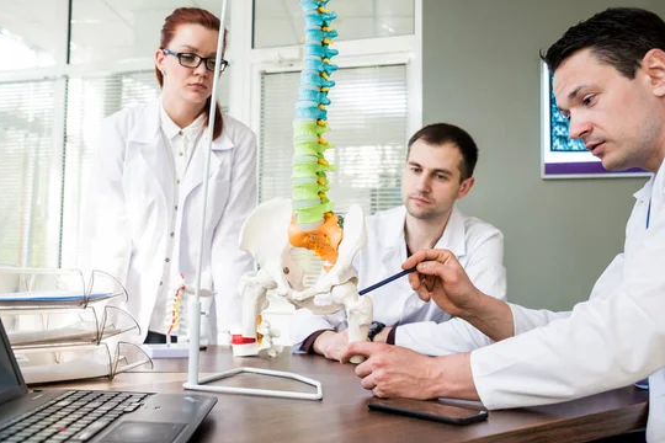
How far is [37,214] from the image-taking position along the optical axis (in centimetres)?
420

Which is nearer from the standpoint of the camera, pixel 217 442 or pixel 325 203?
pixel 217 442

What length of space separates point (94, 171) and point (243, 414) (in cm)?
148

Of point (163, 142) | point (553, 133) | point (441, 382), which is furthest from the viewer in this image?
point (553, 133)

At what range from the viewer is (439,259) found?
3.99 feet

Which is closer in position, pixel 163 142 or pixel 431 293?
pixel 431 293

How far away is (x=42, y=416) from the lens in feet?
2.17

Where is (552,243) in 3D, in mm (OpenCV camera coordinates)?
(1160, 114, 3244)

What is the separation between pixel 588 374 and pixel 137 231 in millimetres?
1542

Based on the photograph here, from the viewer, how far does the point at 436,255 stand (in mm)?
1206

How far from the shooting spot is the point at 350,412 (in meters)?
0.82

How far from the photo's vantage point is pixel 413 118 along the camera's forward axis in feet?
11.8

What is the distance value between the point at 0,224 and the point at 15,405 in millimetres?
4073

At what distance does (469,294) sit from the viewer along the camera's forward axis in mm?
1236

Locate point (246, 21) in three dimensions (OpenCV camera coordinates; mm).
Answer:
(-550, -1285, 3909)

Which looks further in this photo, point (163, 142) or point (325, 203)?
point (163, 142)

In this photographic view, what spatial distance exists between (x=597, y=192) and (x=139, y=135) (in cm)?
234

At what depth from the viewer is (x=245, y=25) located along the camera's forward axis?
3.91 metres

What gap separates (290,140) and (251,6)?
35.5 inches

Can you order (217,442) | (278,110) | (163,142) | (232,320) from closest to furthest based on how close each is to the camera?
(217,442), (232,320), (163,142), (278,110)

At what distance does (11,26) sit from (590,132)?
4.49m

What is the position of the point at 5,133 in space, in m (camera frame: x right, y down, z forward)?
(-2.33, -0.63, 4.33)

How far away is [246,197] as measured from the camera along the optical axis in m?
2.04
